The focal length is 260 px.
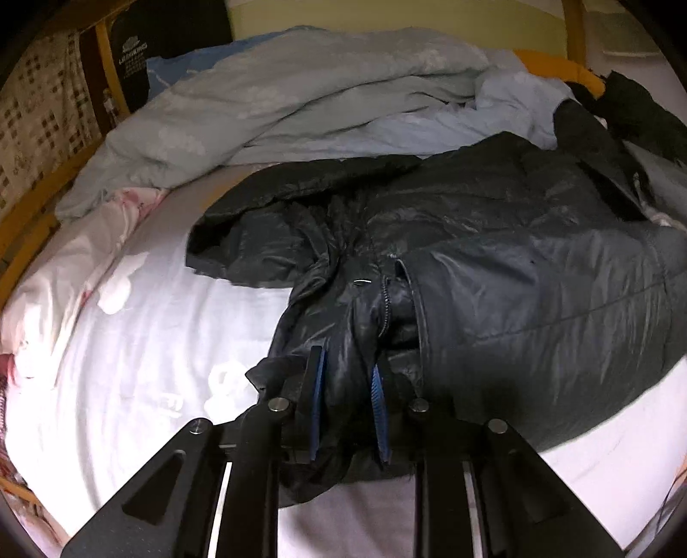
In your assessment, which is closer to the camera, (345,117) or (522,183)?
(522,183)

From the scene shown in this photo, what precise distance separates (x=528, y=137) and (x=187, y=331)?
26.71 inches

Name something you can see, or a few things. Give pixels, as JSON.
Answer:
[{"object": "black bag", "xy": [138, 56]}]

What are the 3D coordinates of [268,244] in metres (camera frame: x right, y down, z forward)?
(-0.069, -0.039, 0.238)

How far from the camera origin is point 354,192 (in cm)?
29.5

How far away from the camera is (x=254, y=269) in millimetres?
228

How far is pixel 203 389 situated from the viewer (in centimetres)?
18.2

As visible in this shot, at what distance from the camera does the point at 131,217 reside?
0.424m

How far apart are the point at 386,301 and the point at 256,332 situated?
0.139m

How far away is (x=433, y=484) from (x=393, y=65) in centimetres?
67.9

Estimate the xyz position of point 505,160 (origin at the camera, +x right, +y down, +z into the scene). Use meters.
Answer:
(0.226, -0.174, 0.284)

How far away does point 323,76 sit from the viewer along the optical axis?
16.73 inches

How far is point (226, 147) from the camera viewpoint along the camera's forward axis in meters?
0.472

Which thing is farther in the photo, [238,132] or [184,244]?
[238,132]

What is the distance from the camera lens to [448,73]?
1.546 ft

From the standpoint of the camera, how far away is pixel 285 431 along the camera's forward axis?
0.229 ft

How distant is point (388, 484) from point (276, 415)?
0.350 feet

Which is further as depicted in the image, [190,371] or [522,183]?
[522,183]
